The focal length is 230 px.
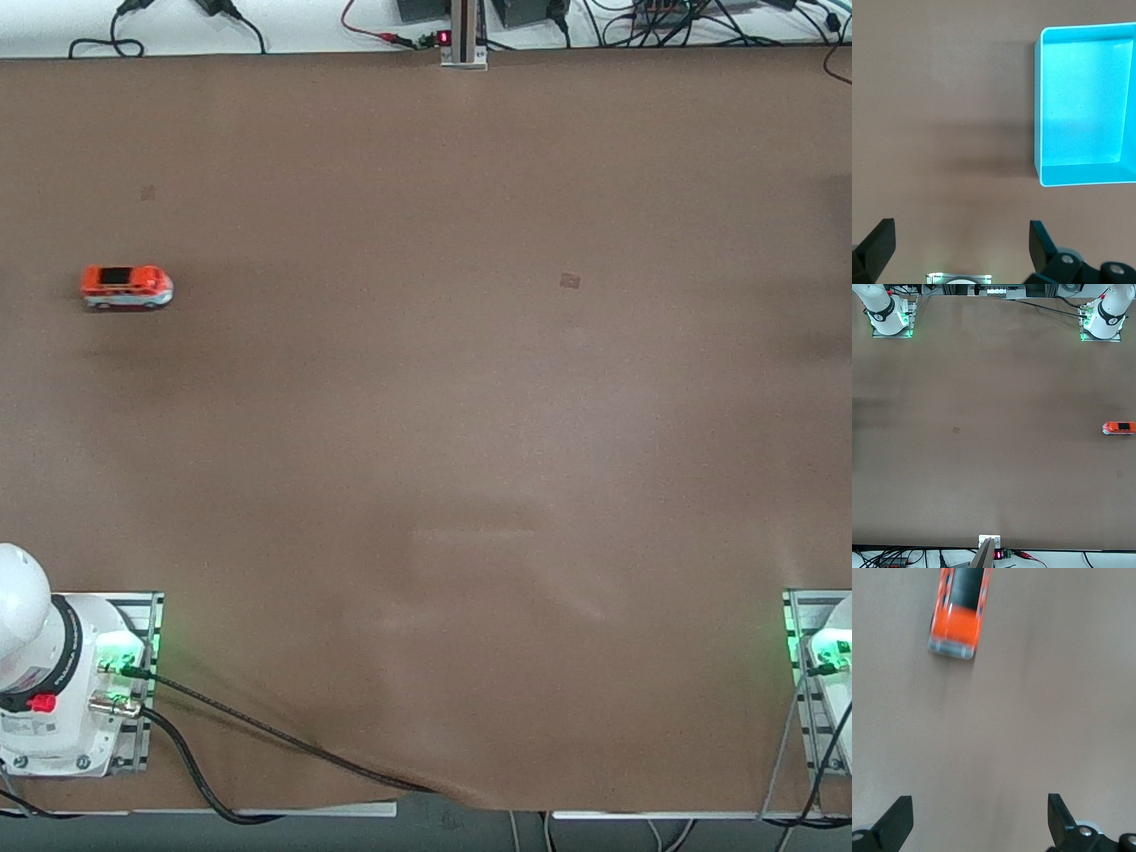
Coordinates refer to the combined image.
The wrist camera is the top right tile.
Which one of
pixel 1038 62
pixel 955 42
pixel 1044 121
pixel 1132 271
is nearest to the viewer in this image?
pixel 1132 271

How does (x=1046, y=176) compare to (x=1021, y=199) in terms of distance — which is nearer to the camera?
(x=1046, y=176)

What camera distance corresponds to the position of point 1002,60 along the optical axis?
1.752ft

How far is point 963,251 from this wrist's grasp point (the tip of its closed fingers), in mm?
559

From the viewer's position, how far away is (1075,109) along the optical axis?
56.9cm

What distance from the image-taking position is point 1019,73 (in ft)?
1.782

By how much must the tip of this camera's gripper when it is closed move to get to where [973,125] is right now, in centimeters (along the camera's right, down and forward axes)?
(-3.0, -10.2, 40.5)

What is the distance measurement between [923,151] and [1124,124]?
506 mm

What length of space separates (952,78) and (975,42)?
0.322 feet

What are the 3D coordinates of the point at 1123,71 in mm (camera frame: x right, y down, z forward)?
(301, -164, 551)

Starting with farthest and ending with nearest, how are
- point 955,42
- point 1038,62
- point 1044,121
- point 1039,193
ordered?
point 1039,193 > point 1044,121 > point 955,42 > point 1038,62

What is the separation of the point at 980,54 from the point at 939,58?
9.5 centimetres

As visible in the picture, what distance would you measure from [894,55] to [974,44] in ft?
0.623

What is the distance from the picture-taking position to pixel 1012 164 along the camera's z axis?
0.597 meters

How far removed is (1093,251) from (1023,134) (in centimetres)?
40.6

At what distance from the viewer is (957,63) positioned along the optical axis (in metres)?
0.531

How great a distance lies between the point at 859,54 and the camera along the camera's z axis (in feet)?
1.688

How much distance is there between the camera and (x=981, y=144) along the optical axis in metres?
0.580

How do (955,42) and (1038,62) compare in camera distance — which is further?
(955,42)

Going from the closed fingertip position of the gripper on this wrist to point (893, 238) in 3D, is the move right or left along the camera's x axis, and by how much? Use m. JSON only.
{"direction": "left", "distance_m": 0.045}

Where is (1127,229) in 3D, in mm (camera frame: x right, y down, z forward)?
(372, 244, 658)

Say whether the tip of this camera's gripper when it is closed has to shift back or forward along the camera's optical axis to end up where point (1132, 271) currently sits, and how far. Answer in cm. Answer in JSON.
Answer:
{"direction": "back", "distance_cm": 6.2}

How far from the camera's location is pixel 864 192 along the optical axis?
59.8 cm

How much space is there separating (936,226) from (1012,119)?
1.197 feet

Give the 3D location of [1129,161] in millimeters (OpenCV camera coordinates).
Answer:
(326, 47, 571)

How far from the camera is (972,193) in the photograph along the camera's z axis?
0.612 m

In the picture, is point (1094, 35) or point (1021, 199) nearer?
point (1094, 35)
